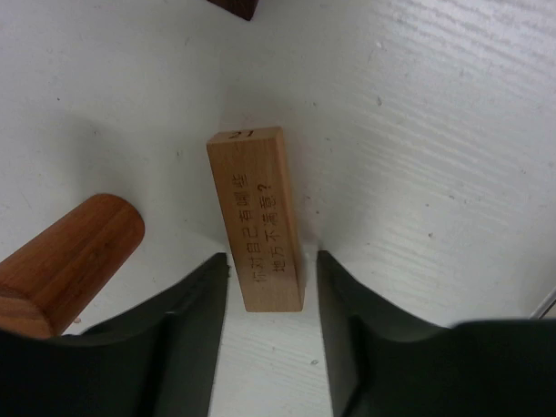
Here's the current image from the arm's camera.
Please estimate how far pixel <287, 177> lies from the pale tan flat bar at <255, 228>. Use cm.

It's about 2.2 cm.

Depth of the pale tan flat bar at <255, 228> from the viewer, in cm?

The camera is 13.3 cm from the pale tan flat bar at <255, 228>.

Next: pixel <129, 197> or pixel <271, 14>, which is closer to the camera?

Pixel <271, 14>, it seems.

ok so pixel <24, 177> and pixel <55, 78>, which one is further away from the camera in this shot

Pixel <24, 177>, by depth.

